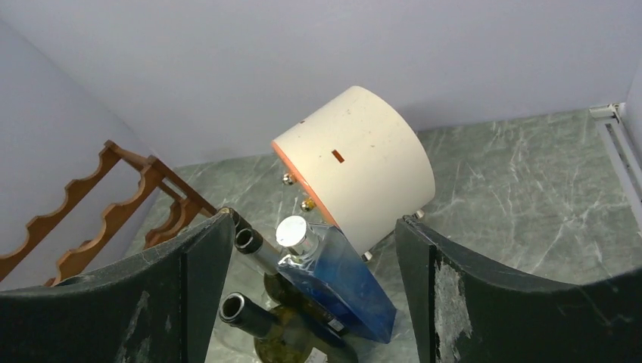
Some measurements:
Q1. Give me the depth of the spot at pixel column 389, row 305. (Unit: millimetres)
A1. 480 millimeters or so.

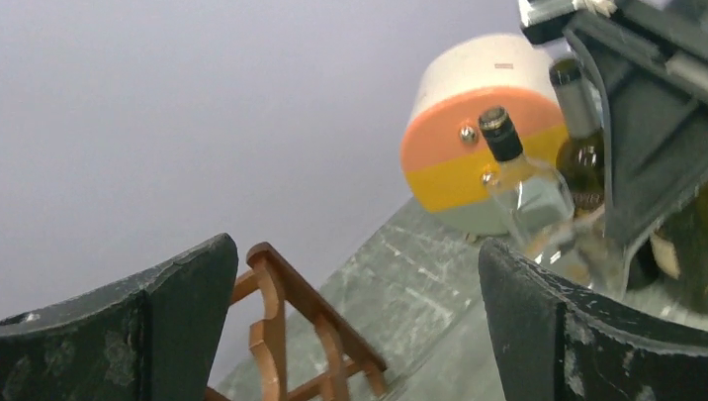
Q2. Give me the depth of the spot at pixel column 13, row 2. (Unit: millimetres)
A2. 528 millimeters or so.

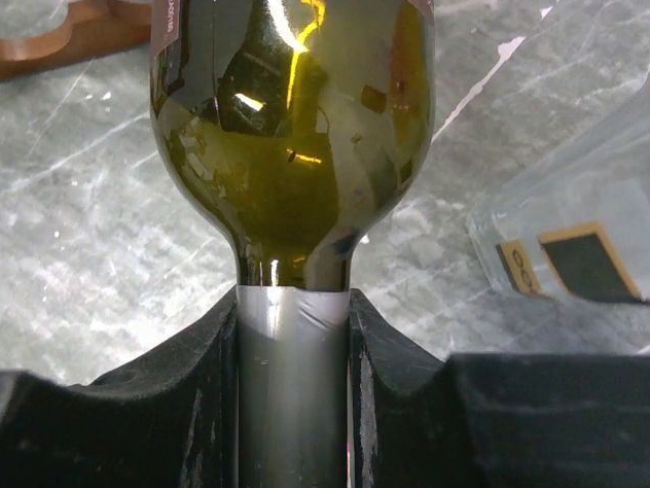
Q3. Give me the depth of the spot at pixel column 253, row 265. (Unit: millimetres)
A3. 109 millimeters or so.

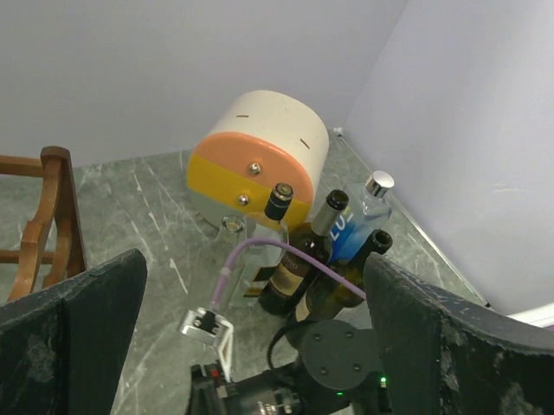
Q4. Give me the depth of the spot at pixel column 460, row 105. (Unit: millimetres)
A4. 848 millimeters or so.

